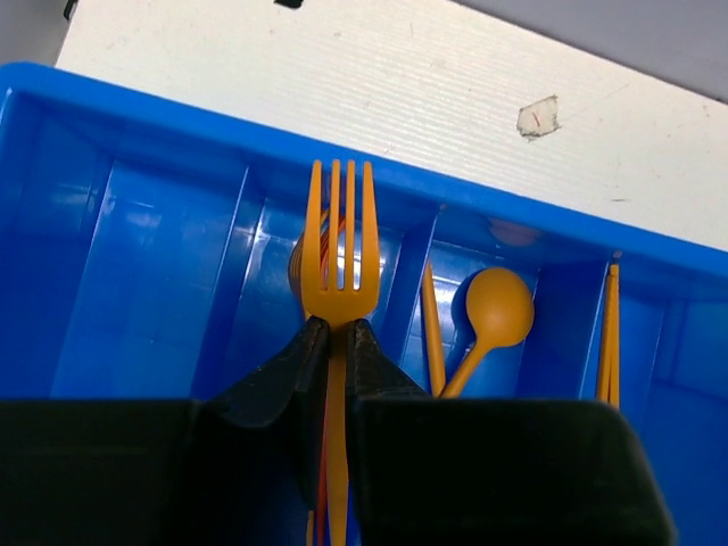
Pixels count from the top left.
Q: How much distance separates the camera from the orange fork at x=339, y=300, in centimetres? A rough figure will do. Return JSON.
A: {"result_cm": 13}
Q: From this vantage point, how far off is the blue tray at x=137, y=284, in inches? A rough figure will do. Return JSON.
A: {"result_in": 9}
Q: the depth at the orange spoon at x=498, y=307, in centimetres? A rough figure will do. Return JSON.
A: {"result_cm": 24}
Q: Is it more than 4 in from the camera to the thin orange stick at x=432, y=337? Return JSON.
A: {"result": true}
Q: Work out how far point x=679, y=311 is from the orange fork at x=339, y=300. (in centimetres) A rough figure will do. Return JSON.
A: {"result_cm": 22}
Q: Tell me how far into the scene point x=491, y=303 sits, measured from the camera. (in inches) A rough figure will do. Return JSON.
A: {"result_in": 9}
